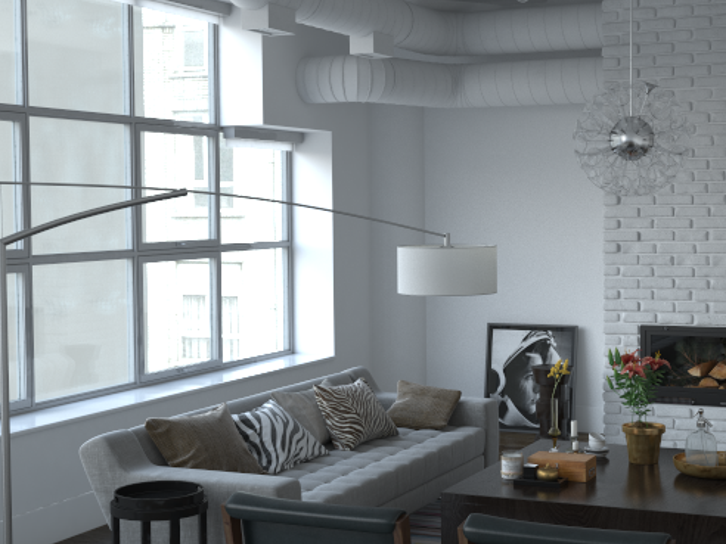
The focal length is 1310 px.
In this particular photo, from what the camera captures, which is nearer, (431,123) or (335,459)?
(335,459)

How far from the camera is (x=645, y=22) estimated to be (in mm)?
8394

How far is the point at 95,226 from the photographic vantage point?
84.3ft

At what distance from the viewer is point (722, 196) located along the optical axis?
8.24 meters

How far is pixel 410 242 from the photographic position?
970 cm

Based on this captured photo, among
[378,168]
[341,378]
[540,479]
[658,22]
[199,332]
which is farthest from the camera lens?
[199,332]

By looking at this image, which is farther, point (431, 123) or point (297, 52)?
point (431, 123)

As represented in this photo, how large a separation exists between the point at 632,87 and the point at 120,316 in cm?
2122

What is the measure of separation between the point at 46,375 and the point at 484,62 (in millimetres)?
16007

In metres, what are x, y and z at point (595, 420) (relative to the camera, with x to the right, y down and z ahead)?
(1.66, 1.06, 9.29)

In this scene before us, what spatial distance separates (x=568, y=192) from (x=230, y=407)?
3759mm

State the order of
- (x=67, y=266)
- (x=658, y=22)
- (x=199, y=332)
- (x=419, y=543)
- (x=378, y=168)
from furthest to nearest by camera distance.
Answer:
(x=199, y=332) → (x=67, y=266) → (x=378, y=168) → (x=658, y=22) → (x=419, y=543)

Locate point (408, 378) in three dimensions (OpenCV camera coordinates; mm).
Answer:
(337, 790, 9743)

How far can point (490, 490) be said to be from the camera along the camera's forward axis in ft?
18.6

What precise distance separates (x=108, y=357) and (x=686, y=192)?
1902 centimetres

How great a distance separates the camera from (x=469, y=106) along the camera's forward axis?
30.2 feet

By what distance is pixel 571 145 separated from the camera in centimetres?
927

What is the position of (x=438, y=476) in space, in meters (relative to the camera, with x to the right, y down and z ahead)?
(0.39, 1.05, 6.72)

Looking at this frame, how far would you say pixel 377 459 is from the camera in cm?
645

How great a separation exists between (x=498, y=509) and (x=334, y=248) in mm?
3887

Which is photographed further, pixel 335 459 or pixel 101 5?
pixel 101 5

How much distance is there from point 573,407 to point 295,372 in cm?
202

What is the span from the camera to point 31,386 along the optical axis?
6859mm
